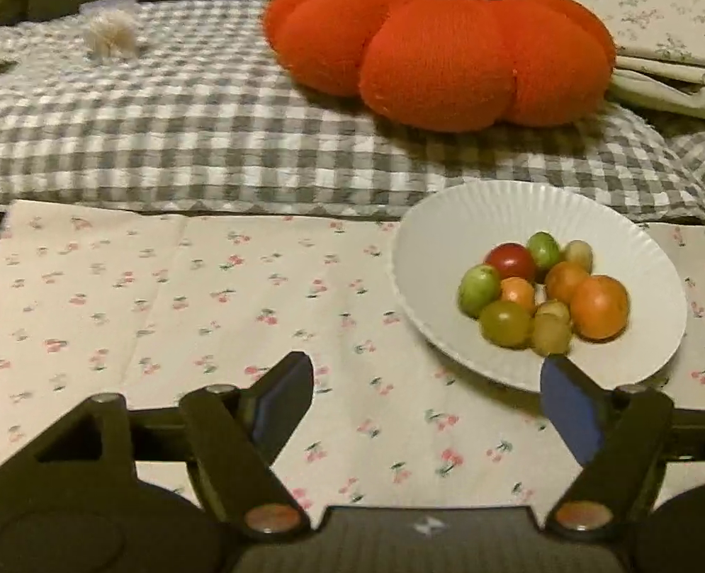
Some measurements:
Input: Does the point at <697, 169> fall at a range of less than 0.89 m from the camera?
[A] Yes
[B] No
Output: A
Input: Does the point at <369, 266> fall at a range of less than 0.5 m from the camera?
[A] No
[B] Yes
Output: B
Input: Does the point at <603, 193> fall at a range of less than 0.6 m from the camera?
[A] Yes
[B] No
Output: A
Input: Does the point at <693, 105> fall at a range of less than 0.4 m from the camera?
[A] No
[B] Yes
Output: A
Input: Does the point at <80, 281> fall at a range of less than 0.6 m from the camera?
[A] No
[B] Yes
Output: B
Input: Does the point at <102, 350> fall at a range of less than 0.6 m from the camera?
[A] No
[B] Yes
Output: B
